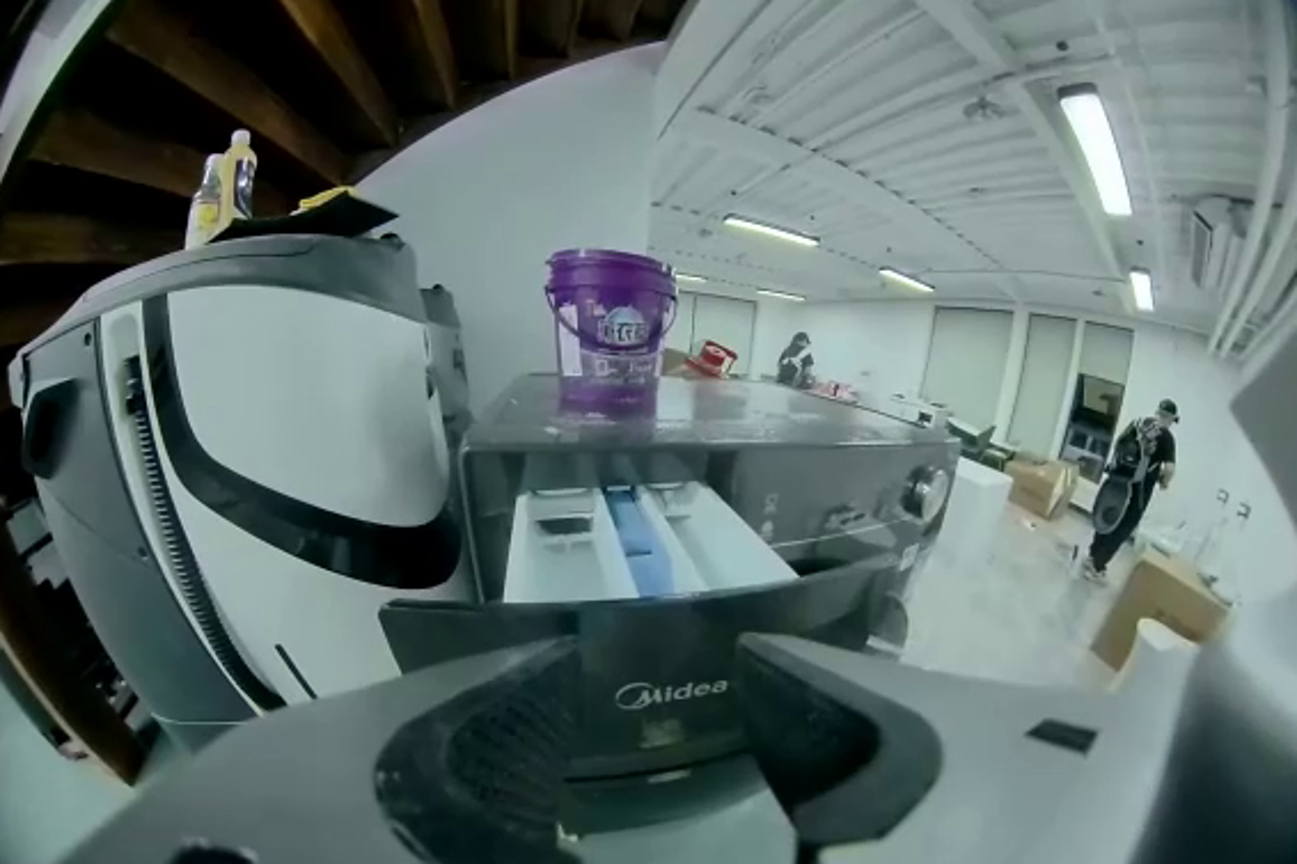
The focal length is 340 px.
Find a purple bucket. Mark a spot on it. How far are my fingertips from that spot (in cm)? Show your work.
Where the fingertips would meet: pixel (683, 623), depth: about 11.0 cm
Purple bucket: pixel (610, 299), depth: about 37.5 cm
Ahead = object depth - fingertip depth = 37.5 - 11.0 = 26.5 cm
Right of the fingertips: about -6.5 cm
Down from the fingertips: about -24.6 cm
Total distance = sqrt(ahead^2 + right^2 + down^2) = sqrt(26.5^2 + (-6.5)^2 + (-24.6)^2) = 36.7 cm
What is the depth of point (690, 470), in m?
0.27
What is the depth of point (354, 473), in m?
0.33
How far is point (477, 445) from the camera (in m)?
0.23
